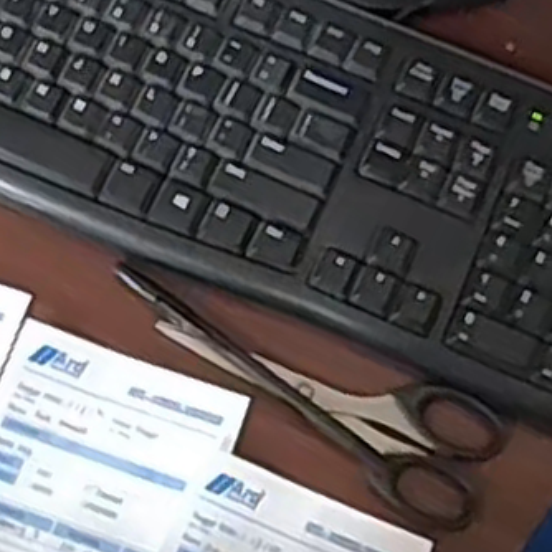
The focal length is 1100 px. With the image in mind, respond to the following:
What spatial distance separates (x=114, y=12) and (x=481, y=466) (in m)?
0.264

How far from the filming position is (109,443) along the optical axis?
0.477 meters

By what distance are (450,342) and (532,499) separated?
0.240 ft

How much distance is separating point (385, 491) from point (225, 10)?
231 mm

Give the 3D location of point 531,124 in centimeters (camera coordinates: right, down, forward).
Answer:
(11.7, -7.0, 50.9)

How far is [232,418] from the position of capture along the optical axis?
0.478 metres

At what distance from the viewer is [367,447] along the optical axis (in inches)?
18.91

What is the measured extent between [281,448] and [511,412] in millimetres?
99

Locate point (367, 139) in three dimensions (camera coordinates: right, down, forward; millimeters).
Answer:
(42, -62, 502)

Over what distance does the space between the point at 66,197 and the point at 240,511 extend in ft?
0.513

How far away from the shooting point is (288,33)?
1.691 feet

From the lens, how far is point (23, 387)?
472 millimetres

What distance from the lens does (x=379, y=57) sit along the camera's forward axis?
1.682 feet

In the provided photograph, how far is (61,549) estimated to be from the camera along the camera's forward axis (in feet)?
1.522

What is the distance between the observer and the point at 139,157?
49.3cm

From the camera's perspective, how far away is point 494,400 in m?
0.481

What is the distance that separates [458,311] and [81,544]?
0.188 meters

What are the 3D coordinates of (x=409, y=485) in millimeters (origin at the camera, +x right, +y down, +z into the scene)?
(56, 88, 477)
